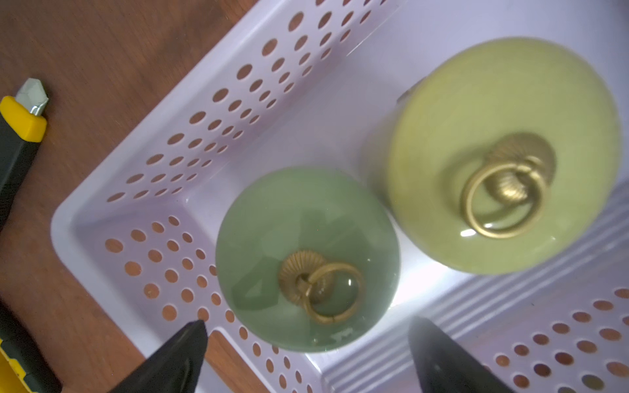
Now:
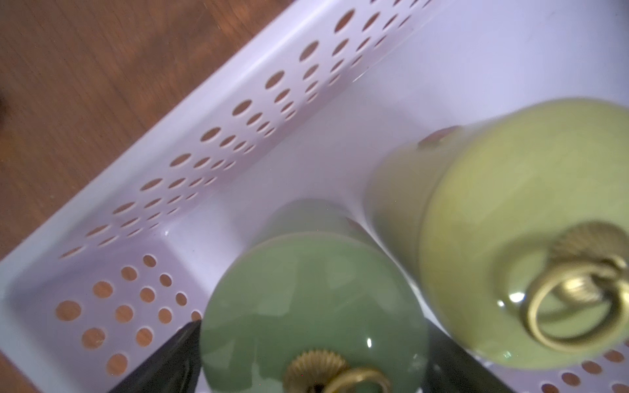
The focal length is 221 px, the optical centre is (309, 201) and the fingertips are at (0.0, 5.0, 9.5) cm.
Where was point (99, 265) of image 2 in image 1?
[135, 215]
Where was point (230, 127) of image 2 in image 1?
[235, 91]
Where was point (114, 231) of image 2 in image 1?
[147, 185]
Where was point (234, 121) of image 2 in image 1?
[238, 85]
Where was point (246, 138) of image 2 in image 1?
[251, 106]
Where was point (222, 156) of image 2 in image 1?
[232, 122]
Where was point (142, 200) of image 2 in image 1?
[168, 155]
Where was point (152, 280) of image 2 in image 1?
[176, 235]
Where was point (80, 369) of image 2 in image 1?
[125, 287]
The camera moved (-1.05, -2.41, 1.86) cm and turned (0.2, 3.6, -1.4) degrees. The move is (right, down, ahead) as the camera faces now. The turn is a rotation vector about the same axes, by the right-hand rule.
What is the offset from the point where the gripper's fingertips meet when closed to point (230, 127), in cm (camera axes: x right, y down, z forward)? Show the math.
Match in image 1: (235, 91)
Lens distortion: small, but non-square pixels can throw off triangulation
Depth ≈ 8.9 cm
Right of the camera ≈ -3.2 cm
Down from the camera ≈ -2.8 cm
Offset = (right, down, depth) − fingertips = (-3.2, -2.8, 8.9) − (0.0, 5.0, 9.5) = (-3.2, -7.8, -0.6) cm
Would closing now pinch that exact spot? no
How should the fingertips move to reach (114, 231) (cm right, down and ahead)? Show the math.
Match in image 1: (147, 185)
Lens distortion: small
Corrected for the turn = (147, 185) rotated by (-0.2, -3.6, 1.4) degrees = (125, 181)
Parallax in y = 181 − 231 = -50 px
Pixels from centre = 181 − 201 = -20 px
Depth = (focal length × move down − pixels from centre × move ahead) ÷ parallax = (221 × (-2.41) − (-20) × 1.86) ÷ (-50) = (-532.61 − (-37.2)) ÷ (-50) = -495.41 ÷ (-50) = 9.9 cm
Right of the camera ≈ -8.8 cm
Down from the camera ≈ 1.2 cm
Offset = (right, down, depth) − fingertips = (-8.8, 1.2, 9.9) − (0.0, 5.0, 9.5) = (-8.8, -3.8, 0.4) cm
Would closing now pinch that exact spot? no
